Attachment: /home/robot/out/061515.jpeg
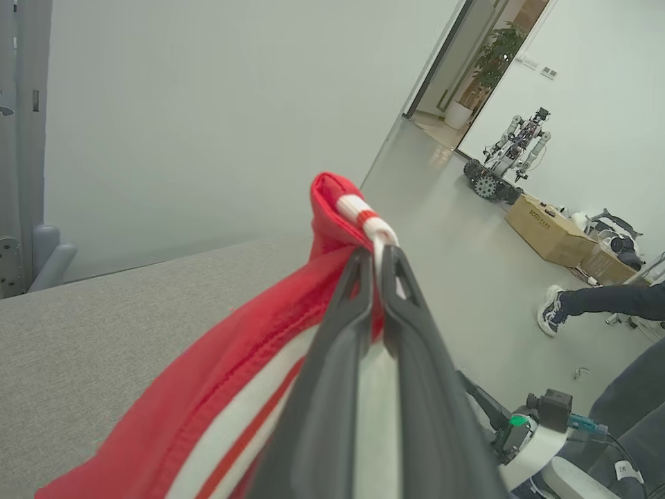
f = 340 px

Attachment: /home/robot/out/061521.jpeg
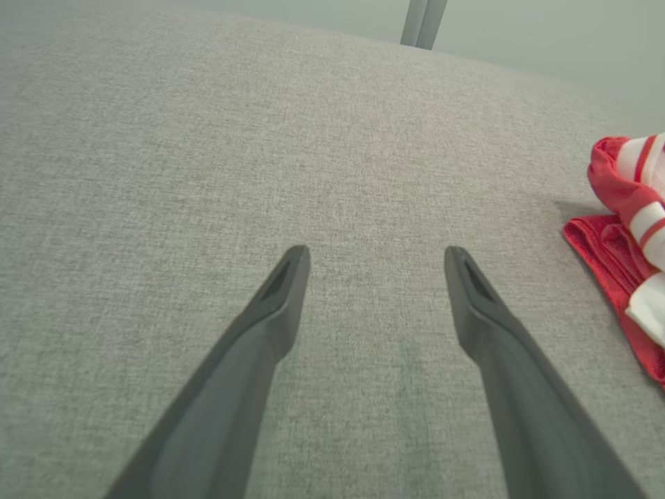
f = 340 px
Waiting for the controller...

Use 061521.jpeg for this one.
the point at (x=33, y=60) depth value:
0.22 m
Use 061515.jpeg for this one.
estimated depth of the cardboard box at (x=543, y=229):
2.72 m
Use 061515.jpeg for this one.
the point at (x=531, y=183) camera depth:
3.70 m
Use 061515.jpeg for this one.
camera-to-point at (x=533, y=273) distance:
2.47 m
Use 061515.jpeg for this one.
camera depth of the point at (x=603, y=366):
1.85 m
